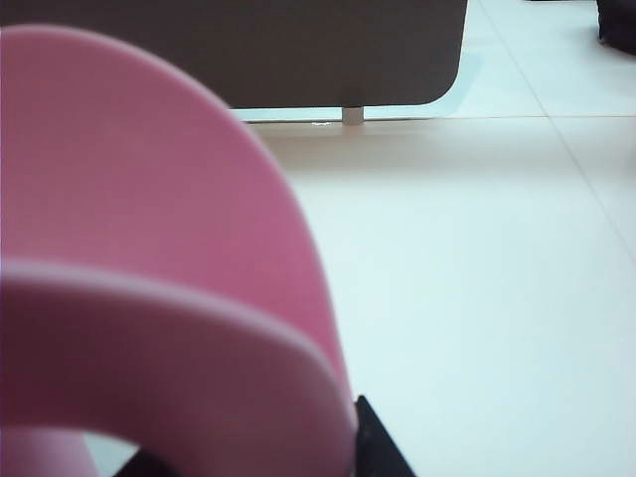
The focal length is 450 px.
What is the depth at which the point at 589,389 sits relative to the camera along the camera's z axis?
0.247 metres

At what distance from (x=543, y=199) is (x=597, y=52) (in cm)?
35.4

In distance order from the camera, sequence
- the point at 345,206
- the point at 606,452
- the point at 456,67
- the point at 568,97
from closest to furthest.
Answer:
the point at 606,452 → the point at 345,206 → the point at 456,67 → the point at 568,97

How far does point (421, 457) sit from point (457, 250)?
0.506ft

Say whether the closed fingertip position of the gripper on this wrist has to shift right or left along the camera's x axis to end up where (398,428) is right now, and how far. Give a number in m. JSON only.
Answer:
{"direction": "right", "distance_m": 0.048}

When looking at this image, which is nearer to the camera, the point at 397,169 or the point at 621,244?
the point at 621,244

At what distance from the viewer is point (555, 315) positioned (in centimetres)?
28.5

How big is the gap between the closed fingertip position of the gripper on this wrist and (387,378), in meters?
0.176

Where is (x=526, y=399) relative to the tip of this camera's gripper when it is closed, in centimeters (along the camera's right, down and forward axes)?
(11.8, 5.1, 14.9)

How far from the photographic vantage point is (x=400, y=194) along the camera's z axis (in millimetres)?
390

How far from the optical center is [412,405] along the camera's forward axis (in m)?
0.246

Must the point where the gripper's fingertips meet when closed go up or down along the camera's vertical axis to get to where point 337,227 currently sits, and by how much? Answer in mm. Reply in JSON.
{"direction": "up", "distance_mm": 45}

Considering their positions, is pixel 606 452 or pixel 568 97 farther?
pixel 568 97

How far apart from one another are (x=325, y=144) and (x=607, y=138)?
10.69 inches

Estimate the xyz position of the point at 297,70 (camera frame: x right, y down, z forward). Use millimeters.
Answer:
(-26, -165, 446)

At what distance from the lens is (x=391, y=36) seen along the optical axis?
16.46 inches

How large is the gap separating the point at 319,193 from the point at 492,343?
7.60 inches

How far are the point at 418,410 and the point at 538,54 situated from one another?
0.540 m

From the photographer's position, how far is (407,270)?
1.054 feet

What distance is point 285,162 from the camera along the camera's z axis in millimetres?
438

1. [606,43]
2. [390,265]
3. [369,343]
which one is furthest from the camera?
[606,43]

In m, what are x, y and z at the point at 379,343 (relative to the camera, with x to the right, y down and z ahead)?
(0.034, 0.065, 0.278)

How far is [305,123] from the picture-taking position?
1.624ft

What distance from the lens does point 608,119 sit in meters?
0.461

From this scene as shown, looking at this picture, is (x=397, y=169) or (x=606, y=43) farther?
(x=606, y=43)

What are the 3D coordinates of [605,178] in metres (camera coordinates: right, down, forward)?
(0.241, -0.050, 0.388)

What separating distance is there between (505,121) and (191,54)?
32.2cm
